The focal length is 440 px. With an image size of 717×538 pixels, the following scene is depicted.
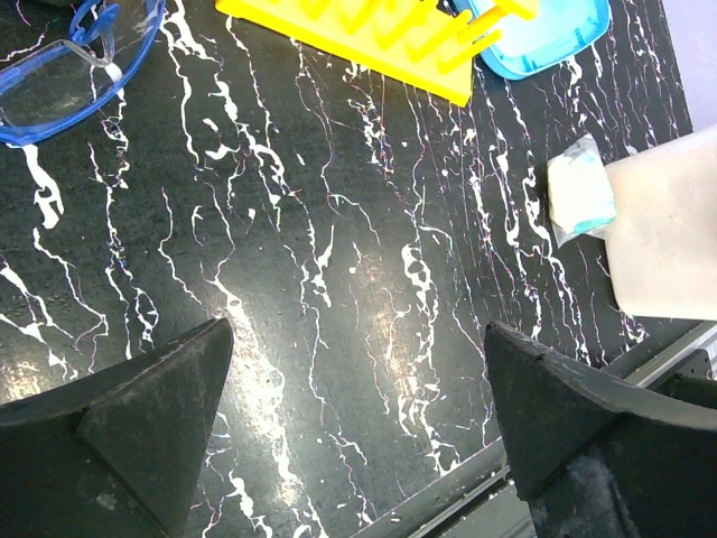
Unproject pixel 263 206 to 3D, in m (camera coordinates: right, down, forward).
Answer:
(-0.071, -0.049, 0.321)

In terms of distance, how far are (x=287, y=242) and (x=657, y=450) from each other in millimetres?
287

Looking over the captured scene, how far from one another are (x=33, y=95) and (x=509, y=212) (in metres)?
0.40

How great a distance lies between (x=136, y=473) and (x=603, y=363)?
53.0cm

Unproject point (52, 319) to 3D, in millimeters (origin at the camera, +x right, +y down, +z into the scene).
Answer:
(-181, 27, 254)

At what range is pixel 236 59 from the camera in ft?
1.05

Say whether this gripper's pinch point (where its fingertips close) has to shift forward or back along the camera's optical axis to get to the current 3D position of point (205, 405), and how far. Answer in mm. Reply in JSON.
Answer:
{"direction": "back", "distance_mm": 23}

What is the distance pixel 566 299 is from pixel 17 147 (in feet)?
1.62

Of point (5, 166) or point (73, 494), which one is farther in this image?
point (5, 166)

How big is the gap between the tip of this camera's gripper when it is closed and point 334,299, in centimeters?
19.4

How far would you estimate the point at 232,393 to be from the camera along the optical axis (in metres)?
0.30

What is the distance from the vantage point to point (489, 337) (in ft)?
0.47

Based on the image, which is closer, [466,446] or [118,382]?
[118,382]

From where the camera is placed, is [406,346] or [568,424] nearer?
[568,424]

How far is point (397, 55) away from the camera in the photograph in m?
0.38

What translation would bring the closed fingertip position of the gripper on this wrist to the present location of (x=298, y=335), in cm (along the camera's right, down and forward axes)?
(-4.4, 2.7, 17.7)

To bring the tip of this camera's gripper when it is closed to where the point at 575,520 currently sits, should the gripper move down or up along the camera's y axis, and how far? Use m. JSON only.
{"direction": "down", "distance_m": 0.030}

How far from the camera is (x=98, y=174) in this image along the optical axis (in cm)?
27.1

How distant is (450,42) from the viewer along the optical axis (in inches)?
15.93

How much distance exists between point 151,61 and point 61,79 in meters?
0.06

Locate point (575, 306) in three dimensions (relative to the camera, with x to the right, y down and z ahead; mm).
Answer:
(240, 37, 484)

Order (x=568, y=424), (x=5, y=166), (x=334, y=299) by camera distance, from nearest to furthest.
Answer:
1. (x=568, y=424)
2. (x=5, y=166)
3. (x=334, y=299)

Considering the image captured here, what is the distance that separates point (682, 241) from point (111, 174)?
1.675ft

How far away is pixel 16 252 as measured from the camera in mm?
248

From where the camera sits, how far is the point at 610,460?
0.07 meters

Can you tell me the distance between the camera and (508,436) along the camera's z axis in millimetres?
125

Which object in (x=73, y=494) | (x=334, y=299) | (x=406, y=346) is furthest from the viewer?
(x=406, y=346)
